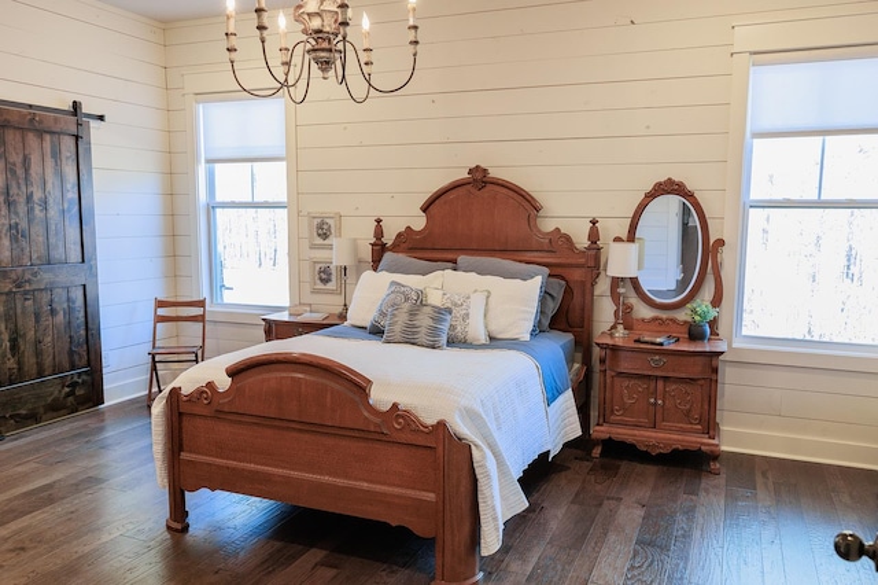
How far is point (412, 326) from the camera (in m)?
3.557
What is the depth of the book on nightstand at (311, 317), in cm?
478.5
